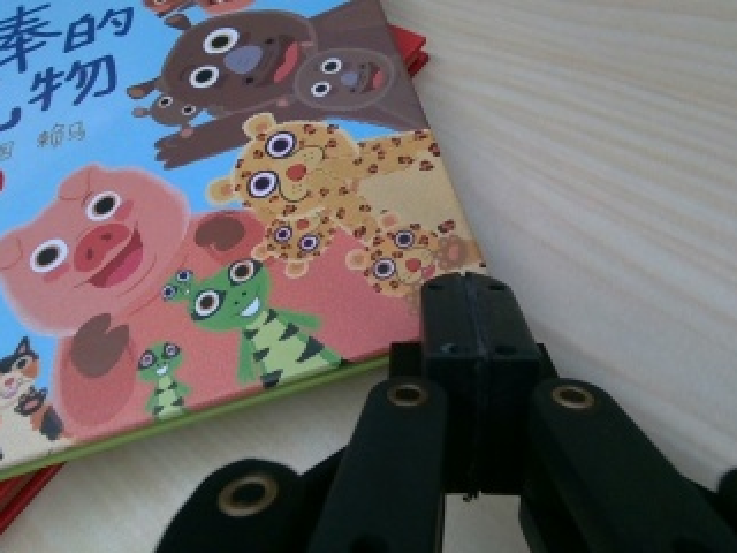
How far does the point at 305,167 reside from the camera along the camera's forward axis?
5.39 inches

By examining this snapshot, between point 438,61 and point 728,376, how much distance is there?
14.1cm

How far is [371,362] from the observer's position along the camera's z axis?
101mm

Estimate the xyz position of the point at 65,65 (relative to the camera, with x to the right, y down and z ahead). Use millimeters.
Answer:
(-105, -74, 183)

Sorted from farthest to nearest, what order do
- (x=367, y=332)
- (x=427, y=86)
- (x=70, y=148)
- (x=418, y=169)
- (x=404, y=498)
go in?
(x=427, y=86) → (x=70, y=148) → (x=418, y=169) → (x=367, y=332) → (x=404, y=498)

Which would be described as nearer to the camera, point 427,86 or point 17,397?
point 17,397

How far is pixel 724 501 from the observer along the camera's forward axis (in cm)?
5.2

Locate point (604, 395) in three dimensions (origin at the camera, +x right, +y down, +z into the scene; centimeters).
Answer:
(3.4, 1.7, 6.9)

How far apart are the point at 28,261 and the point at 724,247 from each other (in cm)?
18.3

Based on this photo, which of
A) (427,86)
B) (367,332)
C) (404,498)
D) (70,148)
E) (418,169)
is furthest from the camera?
(427,86)

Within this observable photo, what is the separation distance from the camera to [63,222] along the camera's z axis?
139 millimetres

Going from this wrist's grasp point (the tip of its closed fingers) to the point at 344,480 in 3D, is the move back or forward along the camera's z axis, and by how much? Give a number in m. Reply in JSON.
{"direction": "back", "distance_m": 0.056}

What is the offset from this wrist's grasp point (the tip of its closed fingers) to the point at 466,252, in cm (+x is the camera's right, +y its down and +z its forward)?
(0.4, -1.4, 0.2)

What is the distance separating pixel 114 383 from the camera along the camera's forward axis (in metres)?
0.104

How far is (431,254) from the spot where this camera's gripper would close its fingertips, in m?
0.014

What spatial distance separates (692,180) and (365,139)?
0.320ft

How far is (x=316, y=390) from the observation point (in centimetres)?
13.7

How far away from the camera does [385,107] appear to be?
0.149 metres

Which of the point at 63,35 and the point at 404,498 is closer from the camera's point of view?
the point at 404,498

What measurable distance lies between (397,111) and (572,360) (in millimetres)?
86

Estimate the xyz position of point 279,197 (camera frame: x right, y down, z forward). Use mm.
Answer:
(-22, -20, 131)

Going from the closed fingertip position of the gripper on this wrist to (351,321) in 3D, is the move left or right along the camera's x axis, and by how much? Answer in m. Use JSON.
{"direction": "left", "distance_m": 0.022}

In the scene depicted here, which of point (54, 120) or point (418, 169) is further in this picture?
point (54, 120)

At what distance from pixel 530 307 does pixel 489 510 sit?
5.3 cm

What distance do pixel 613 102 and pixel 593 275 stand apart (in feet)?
0.216

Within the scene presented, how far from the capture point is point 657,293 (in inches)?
5.04

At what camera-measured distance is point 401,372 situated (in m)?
0.085
